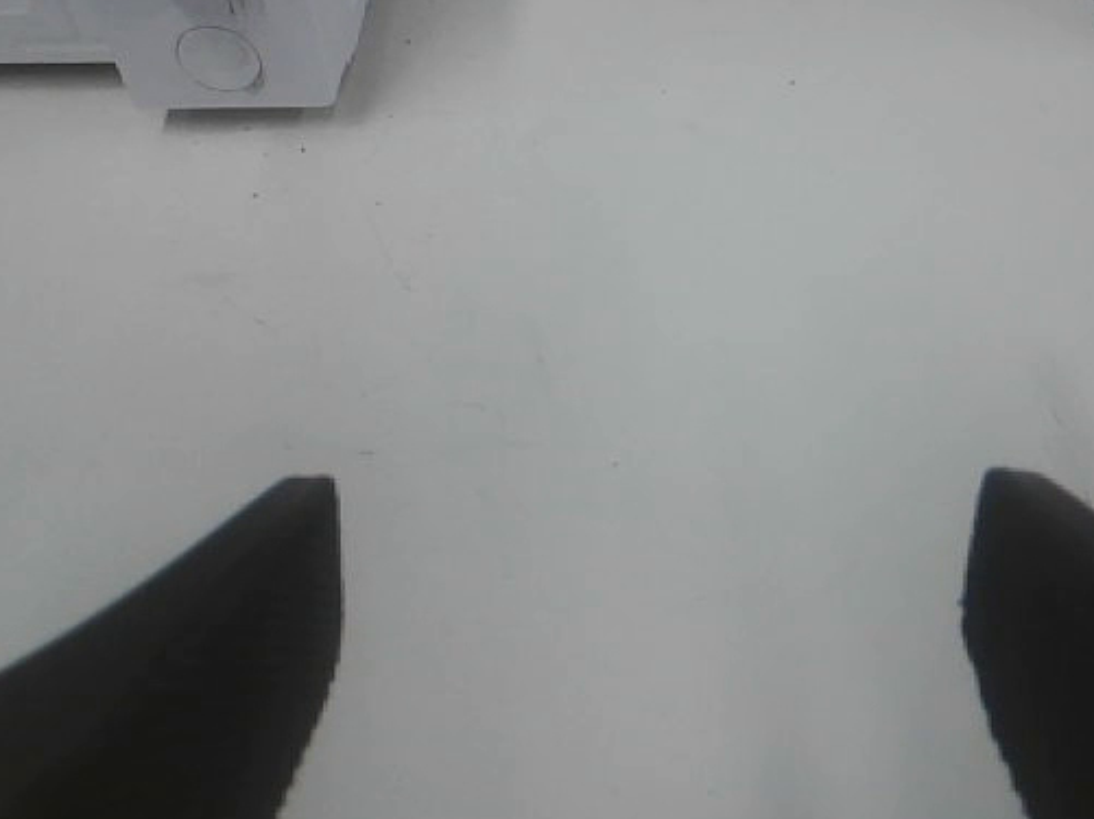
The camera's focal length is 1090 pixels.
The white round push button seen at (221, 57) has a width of four centimetres.
